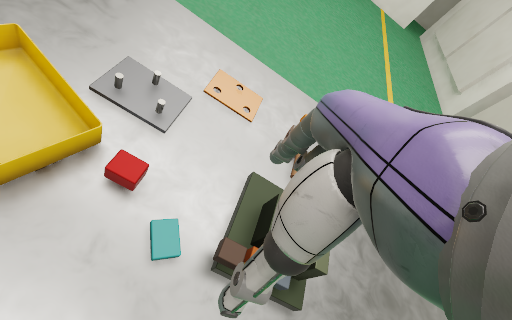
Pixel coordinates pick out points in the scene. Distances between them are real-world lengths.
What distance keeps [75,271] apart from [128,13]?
2.194ft

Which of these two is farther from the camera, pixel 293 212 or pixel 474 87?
pixel 474 87

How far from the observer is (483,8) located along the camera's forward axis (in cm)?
482.2

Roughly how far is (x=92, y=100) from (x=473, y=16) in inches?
269.18

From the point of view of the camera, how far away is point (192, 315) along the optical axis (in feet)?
1.458

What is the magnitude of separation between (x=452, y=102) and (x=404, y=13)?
278.1 cm

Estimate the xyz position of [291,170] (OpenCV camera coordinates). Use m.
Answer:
(0.101, 0.030, 0.733)

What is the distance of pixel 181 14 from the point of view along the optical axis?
833 mm

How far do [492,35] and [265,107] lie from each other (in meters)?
5.534

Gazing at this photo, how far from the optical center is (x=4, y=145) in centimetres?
42.8

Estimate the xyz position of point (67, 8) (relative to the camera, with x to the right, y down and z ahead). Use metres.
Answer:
(-0.459, -0.369, 0.627)

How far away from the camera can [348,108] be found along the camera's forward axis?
10.2cm

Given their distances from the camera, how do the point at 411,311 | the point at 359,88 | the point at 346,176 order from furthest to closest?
the point at 359,88 → the point at 411,311 → the point at 346,176

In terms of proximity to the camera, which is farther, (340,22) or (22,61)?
(340,22)

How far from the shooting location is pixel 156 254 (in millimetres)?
447

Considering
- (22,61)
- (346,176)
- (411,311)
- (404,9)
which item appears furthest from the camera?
(404,9)

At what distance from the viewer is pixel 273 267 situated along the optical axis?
109 mm

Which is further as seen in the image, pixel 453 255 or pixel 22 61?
pixel 22 61

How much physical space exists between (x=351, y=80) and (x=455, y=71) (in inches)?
107.24

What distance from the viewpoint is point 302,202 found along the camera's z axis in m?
0.092

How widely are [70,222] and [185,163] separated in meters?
0.234

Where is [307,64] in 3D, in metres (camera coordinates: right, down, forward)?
(0.580, -1.075, 2.901)

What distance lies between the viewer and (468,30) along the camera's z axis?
15.932ft
